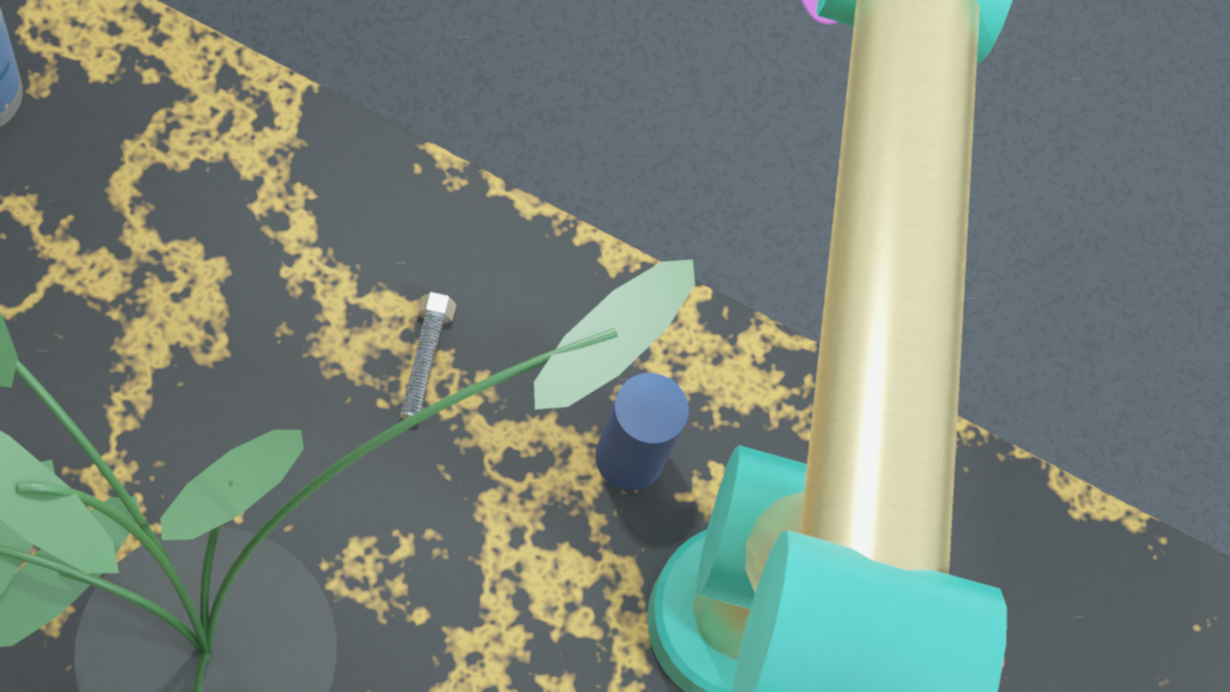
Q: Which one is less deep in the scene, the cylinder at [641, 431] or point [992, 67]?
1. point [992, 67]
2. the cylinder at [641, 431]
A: 2.
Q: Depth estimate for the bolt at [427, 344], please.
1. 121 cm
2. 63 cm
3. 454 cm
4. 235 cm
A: 1.
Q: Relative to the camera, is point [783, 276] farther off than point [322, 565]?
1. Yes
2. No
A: 1.
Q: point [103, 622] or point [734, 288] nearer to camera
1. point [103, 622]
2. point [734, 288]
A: 1.
